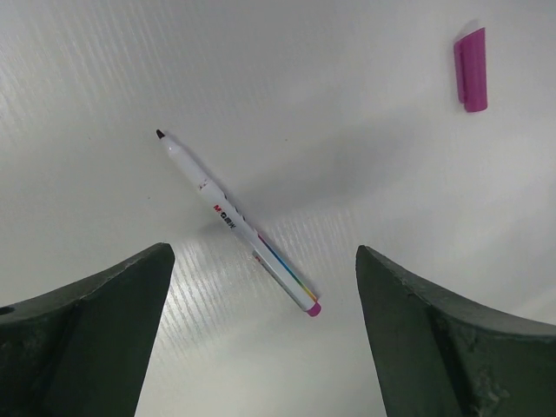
Q1. Suppose a check flags an error unless the magenta cap near [470, 51] sits right of the gripper from the camera's view. Would the check pass?
a. no
b. yes
A1. b

Q2. For the longest reach from an image edge to the magenta cap near [470, 51], should the arm enter from the left or right edge?
a. right
b. left
A2. b

